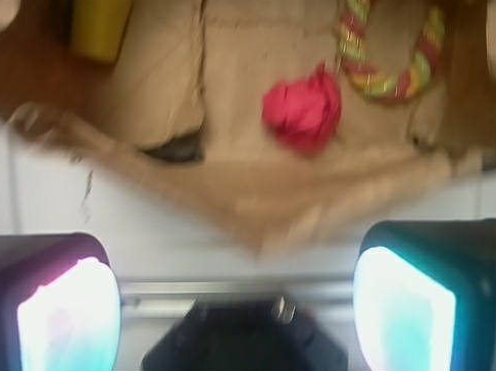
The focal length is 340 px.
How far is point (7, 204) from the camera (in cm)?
24.5
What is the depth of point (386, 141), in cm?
24.4
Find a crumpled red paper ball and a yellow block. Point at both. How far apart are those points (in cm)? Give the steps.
Crumpled red paper ball: at (302, 110), depth: about 21.4 cm
Yellow block: at (100, 9), depth: about 22.2 cm
Offset in the image plane: about 14.9 cm
Depth offset = 22.2 - 21.4 = 0.8 cm
Straight-line distance = sqrt(offset in the image plane^2 + depth offset^2) = sqrt(14.9^2 + 0.8^2) = 14.9 cm
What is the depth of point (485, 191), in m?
0.241
